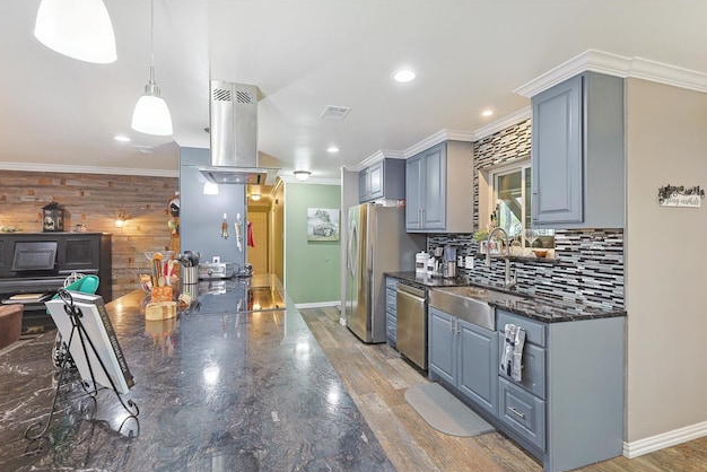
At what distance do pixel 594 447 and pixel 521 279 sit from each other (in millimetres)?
1238

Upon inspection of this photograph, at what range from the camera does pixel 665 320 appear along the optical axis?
2.11m

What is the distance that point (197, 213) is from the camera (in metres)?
3.82

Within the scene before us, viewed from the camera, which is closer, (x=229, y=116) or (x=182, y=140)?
(x=229, y=116)

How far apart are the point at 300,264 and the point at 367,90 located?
13.6 ft

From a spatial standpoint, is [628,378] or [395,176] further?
[395,176]

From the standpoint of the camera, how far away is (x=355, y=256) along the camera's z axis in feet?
14.9

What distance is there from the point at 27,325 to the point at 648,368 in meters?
6.19

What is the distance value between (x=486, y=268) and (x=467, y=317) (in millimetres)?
902

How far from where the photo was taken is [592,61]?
194 cm

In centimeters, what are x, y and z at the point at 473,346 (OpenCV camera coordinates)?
(89, 81, 253)

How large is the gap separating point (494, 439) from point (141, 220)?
5567 mm

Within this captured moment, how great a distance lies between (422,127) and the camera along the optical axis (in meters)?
3.25

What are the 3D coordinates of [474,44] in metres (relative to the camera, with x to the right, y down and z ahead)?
(0.64, -1.02, 1.83)

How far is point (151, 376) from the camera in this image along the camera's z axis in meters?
1.13

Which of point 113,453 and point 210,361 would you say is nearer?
point 113,453

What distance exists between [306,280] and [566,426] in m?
4.71

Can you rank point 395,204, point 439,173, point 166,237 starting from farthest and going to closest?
point 166,237, point 395,204, point 439,173

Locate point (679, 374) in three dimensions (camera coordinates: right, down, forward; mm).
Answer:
(2042, 868, 2152)

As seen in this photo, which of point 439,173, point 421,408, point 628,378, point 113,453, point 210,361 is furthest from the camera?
point 439,173

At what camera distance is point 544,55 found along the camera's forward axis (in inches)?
76.4

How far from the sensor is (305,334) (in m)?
1.60

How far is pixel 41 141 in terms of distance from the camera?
3774 millimetres
